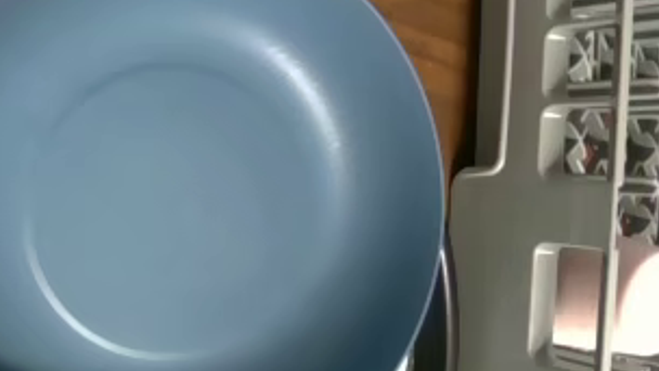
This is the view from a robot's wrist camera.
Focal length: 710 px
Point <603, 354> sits 320 mm from the camera.
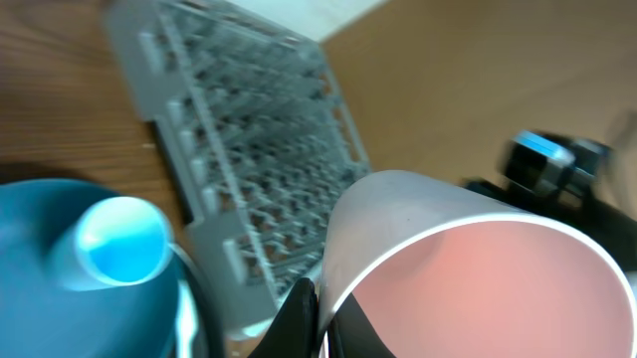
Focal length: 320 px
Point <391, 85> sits 961 mm from the camera.
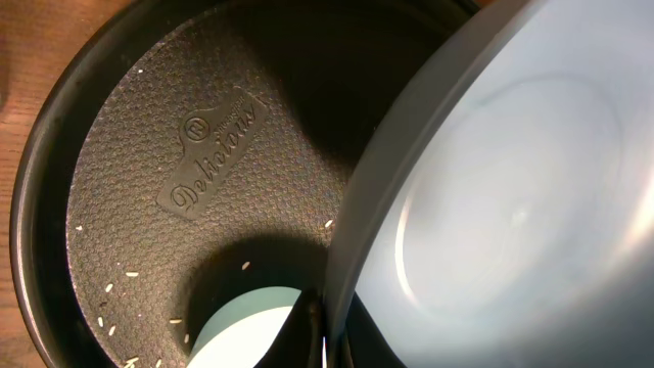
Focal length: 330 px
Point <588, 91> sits 118 mm from the camera.
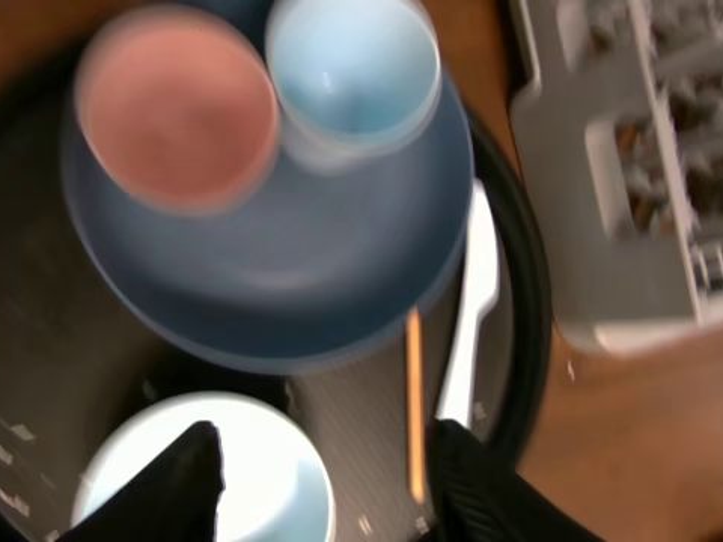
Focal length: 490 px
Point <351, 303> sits 278 mm from the camera.
